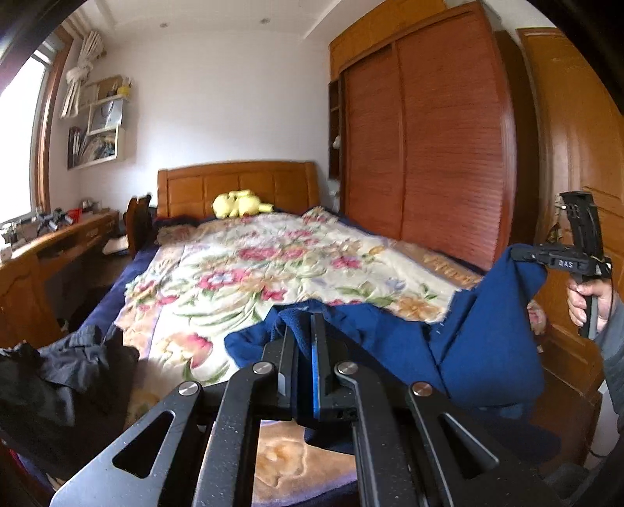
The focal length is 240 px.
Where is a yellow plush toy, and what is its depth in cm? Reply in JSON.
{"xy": [239, 203], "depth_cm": 169.8}
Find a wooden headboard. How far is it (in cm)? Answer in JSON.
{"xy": [187, 190], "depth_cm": 168.6}
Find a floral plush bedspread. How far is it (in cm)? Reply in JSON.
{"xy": [213, 279], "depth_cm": 84.2}
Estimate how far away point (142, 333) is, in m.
0.498
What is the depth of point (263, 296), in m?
0.723
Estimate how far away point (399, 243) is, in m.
1.032
